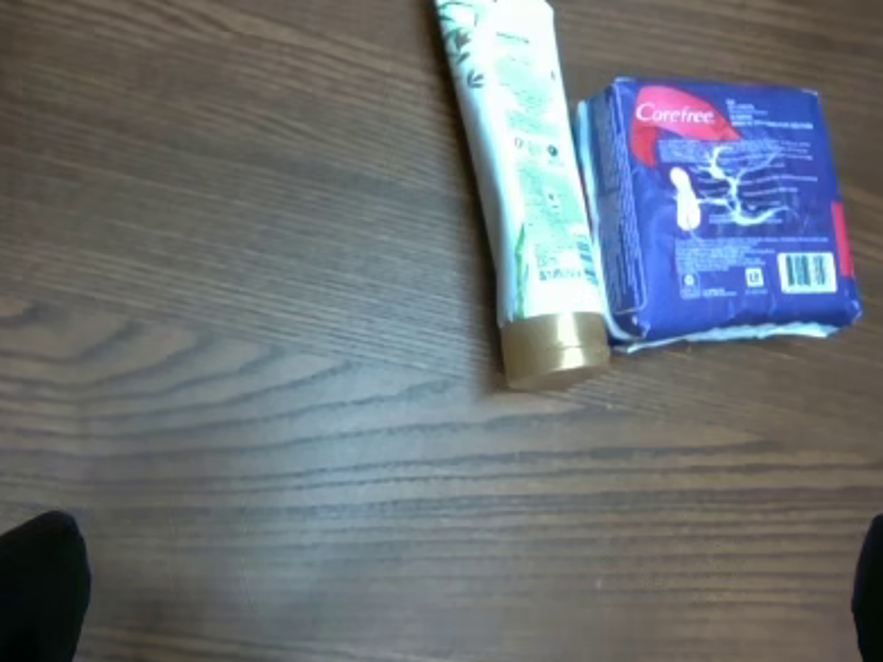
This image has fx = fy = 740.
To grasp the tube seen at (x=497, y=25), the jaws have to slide right.
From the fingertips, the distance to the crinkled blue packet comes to 28 cm.
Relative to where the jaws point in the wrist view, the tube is 3 cm up.
